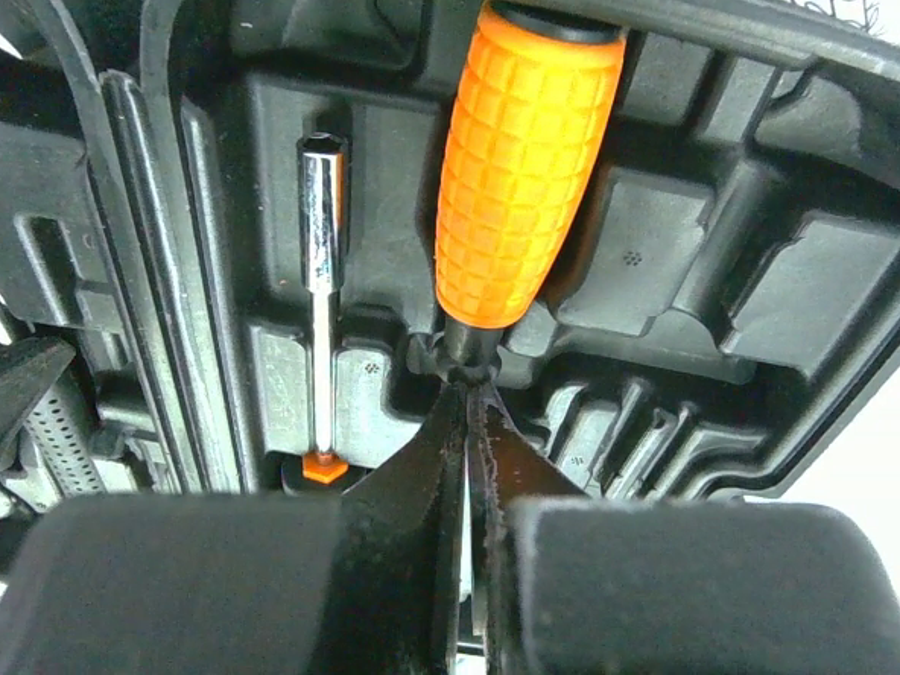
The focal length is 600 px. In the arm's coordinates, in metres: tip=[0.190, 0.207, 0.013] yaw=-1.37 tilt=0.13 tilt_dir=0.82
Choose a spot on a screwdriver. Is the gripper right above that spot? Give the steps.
Screwdriver: pixel (321, 151)
Spot straight below the gripper: (467, 391)
Error right in the image ≈ -0.027 m
Error up in the image ≈ 0.063 m
Image right, in the arm's axes = (cos(yaw), sin(yaw)) = (cos(-1.37), sin(-1.37)) = (0.199, -0.980)
Image up, in the arm's axes = (-sin(yaw), cos(yaw)) = (0.980, 0.199)
Move = error right × image right + error up × image up = -0.027 × (0.199, -0.980) + 0.063 × (0.980, 0.199) = (0.056, 0.039) m
New position = tip + move = (0.190, 0.207) + (0.056, 0.039) = (0.246, 0.246) m
Length of the move = √(0.056² + 0.039²) = 0.068 m
Lined up (within 0.02 m)? 0.068 ≥ 0.02, so no
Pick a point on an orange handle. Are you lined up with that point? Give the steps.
Orange handle: pixel (534, 101)
Spot straight below the gripper: (467, 391)
Error right in the image ≈ 0.012 m
Error up in the image ≈ 0.076 m
Image right, in the arm's axes = (cos(yaw), sin(yaw)) = (cos(-1.37), sin(-1.37)) = (0.199, -0.980)
Image up, in the arm's axes = (-sin(yaw), cos(yaw)) = (0.980, 0.199)
Move = error right × image right + error up × image up = 0.012 × (0.199, -0.980) + 0.076 × (0.980, 0.199) = (0.077, 0.003) m
New position = tip + move = (0.190, 0.207) + (0.077, 0.003) = (0.267, 0.210) m
Length of the move = √(0.077² + 0.003²) = 0.077 m
Lined up (within 0.02 m)? 0.077 ≥ 0.02, so no
